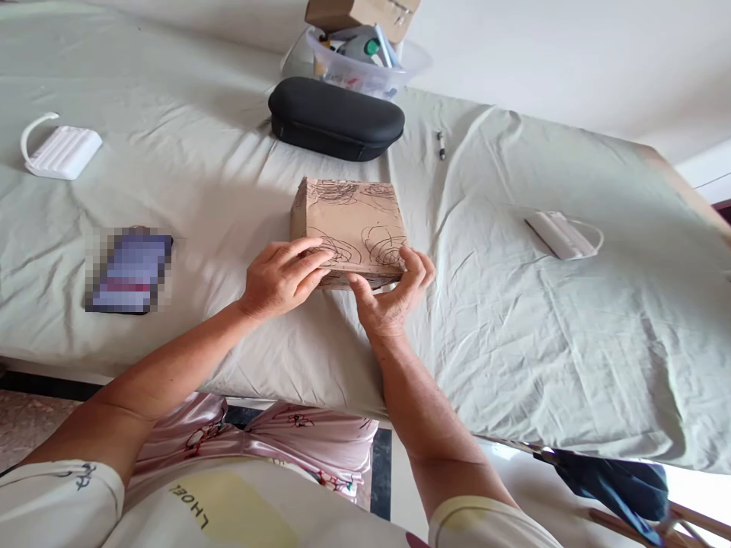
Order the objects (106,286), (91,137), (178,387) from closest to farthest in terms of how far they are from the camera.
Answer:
(178,387)
(106,286)
(91,137)

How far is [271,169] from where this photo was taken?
469mm

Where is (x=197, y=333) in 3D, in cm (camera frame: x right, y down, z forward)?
(-19.2, 9.4, 23.6)

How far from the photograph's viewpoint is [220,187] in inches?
15.55

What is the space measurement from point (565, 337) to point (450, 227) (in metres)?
0.324

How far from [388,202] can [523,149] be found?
0.727 metres

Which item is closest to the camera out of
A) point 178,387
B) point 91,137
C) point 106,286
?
point 178,387

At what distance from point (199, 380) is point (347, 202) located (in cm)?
36.2

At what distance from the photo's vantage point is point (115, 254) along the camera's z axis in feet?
0.800

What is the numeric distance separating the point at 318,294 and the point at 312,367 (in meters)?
0.141

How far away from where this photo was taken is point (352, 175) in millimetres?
557

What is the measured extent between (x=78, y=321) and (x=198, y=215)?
27.4cm

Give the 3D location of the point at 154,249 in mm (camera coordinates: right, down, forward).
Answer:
(-307, -50, 279)

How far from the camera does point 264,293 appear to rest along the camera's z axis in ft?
0.814

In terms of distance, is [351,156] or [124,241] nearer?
[124,241]

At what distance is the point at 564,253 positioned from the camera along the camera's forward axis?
0.681 metres

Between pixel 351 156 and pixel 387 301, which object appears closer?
pixel 387 301

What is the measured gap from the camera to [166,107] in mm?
429

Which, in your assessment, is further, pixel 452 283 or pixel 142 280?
pixel 452 283

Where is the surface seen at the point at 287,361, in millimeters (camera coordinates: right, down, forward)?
(-105, 161, 318)

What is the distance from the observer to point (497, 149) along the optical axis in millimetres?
847

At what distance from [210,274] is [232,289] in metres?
0.047

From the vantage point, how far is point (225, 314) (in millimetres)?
257
